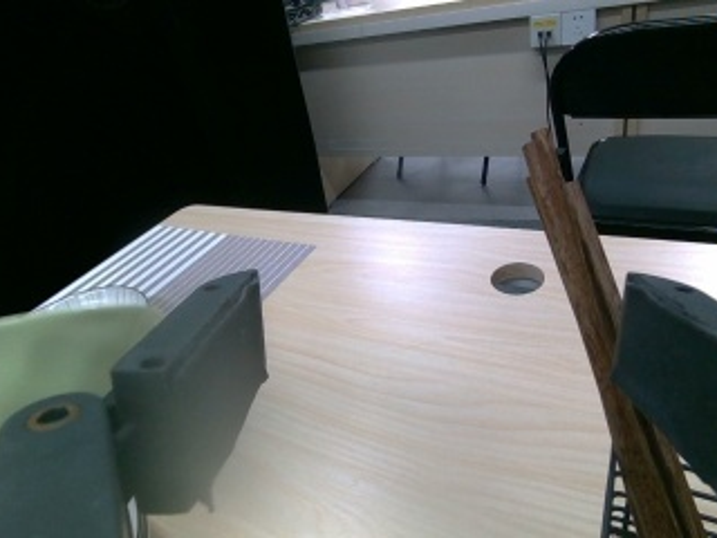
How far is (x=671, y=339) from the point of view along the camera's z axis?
0.249 ft

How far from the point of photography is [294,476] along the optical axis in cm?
33.8

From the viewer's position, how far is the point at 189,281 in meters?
0.592

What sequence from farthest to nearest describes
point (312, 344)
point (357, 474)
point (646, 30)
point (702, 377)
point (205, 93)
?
1. point (205, 93)
2. point (646, 30)
3. point (312, 344)
4. point (357, 474)
5. point (702, 377)

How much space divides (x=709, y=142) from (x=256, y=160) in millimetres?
1307

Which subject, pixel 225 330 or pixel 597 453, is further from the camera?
pixel 597 453

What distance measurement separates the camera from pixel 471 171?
2117 millimetres

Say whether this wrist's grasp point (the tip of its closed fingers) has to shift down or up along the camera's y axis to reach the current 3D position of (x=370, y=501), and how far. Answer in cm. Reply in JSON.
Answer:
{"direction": "down", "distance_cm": 14.2}

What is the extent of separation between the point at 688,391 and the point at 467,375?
1.009ft

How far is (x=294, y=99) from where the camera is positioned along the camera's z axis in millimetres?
1485

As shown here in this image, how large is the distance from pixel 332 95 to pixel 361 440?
1.647 metres

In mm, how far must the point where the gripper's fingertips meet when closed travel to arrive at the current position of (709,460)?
60

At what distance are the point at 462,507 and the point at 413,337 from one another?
156 millimetres

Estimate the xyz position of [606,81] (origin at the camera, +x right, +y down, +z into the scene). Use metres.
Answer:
(0.407, -0.308, 0.767)

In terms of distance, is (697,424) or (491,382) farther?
(491,382)

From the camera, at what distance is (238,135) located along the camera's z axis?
1.645m

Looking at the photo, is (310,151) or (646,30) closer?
(646,30)

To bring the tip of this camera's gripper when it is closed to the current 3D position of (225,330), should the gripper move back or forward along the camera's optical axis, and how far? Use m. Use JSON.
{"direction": "back", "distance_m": 0.030}

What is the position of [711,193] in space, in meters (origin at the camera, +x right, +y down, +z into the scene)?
(0.661, -0.141, 0.858)

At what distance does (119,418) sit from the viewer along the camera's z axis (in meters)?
0.069

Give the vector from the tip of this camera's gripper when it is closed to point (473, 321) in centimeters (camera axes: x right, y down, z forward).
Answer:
(8.3, 4.0, 30.5)

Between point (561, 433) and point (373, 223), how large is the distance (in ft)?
1.160

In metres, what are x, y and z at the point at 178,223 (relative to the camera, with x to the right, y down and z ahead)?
(-0.265, -0.068, 0.739)

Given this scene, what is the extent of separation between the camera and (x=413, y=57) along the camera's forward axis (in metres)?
1.560

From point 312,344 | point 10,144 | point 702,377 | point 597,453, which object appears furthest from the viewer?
point 10,144

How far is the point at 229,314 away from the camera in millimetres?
84

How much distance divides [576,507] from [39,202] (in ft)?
4.682
